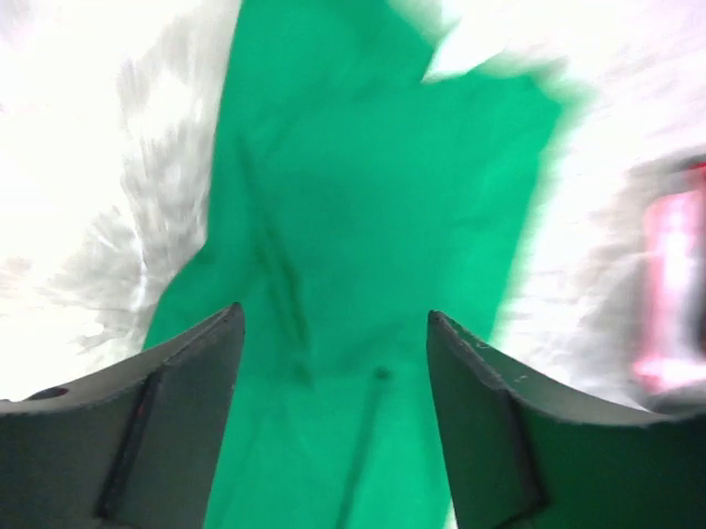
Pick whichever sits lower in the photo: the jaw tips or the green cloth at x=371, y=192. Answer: In the photo, the jaw tips appear lower than the green cloth at x=371, y=192.
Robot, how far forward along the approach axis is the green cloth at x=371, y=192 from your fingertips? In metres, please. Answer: 0.133 m.
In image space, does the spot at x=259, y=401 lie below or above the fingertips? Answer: The spot at x=259, y=401 appears below the fingertips in the photo.
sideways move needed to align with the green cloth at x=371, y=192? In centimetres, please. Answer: Something like 1.7 cm to the right.
